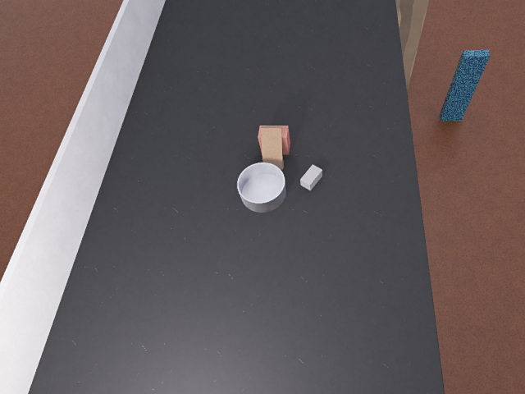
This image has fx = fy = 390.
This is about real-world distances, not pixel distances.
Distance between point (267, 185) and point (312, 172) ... 13.5 cm
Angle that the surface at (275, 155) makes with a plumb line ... 30°
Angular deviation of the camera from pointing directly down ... 31°
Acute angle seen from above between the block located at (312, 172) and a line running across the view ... 52°
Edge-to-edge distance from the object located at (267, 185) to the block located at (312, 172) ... 4.2 cm
